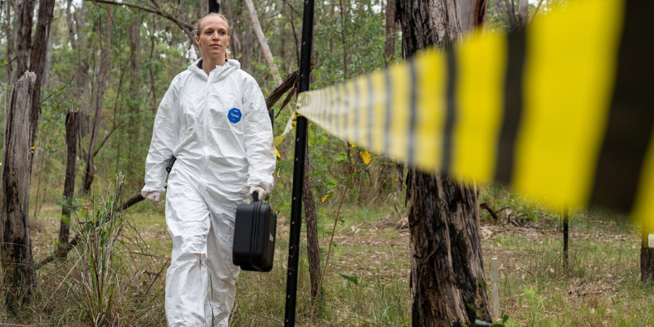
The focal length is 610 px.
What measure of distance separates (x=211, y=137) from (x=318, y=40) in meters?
9.60

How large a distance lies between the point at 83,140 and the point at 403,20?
12750 millimetres

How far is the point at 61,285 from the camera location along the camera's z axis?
137 inches

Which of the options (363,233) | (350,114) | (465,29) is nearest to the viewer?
(350,114)

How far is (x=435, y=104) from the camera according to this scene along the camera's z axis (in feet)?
2.94

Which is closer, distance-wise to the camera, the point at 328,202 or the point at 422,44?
the point at 422,44

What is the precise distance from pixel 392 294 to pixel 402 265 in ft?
7.59

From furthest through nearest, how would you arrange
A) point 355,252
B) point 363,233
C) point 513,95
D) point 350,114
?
point 363,233
point 355,252
point 350,114
point 513,95

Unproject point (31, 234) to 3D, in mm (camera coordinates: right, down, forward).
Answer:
(-3185, 766, 6542)

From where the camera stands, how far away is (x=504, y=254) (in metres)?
6.41

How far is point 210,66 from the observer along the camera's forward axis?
143 inches

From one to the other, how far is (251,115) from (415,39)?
54.9 inches

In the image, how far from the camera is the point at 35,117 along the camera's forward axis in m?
4.48

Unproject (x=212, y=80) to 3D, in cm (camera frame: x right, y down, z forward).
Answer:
(-67, -48, 351)

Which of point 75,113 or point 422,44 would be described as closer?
point 422,44

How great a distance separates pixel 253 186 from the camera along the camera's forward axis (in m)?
3.28

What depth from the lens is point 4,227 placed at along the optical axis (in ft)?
11.7

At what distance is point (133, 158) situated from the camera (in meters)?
11.2

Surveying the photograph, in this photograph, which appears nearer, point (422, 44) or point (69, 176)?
point (422, 44)

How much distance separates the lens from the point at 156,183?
11.6 feet

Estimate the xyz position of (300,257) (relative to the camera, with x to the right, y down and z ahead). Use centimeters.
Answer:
(-19, 69, 442)

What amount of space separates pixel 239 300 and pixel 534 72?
131 inches

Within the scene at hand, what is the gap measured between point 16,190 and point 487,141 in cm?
347
